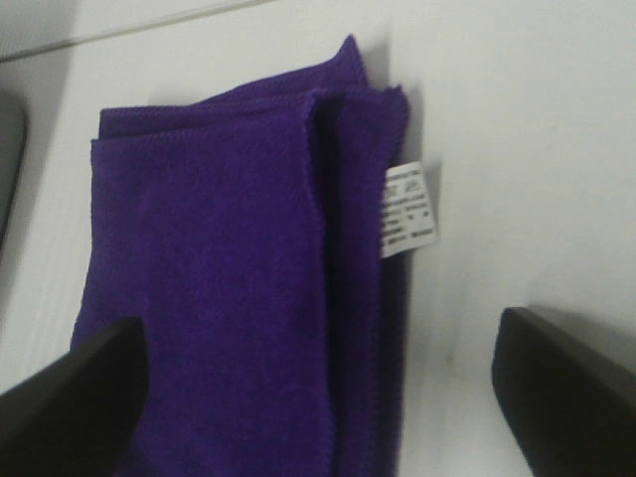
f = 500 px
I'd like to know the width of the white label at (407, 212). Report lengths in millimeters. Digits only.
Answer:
17
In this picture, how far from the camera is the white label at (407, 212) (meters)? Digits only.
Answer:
0.17
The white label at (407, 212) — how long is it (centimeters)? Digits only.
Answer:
3
